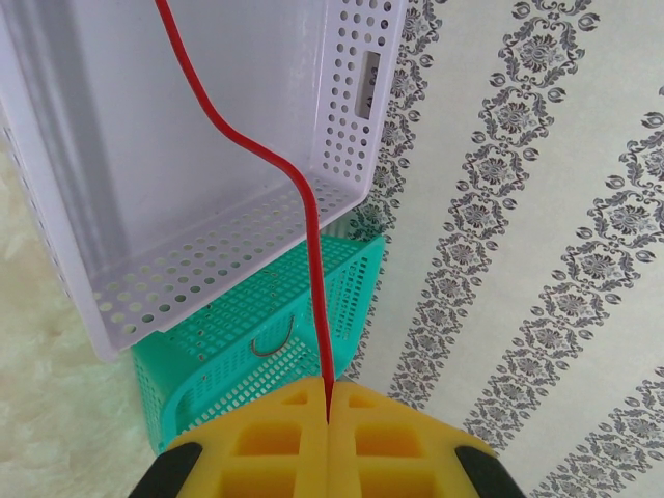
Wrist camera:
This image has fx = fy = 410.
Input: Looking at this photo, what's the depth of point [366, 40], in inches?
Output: I'd estimate 15.8 in.
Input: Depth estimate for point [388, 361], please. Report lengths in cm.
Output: The camera is 71.3 cm from point [388, 361].
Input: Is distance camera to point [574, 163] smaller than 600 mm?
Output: Yep.
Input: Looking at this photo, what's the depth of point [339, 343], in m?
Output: It's 0.665 m away.
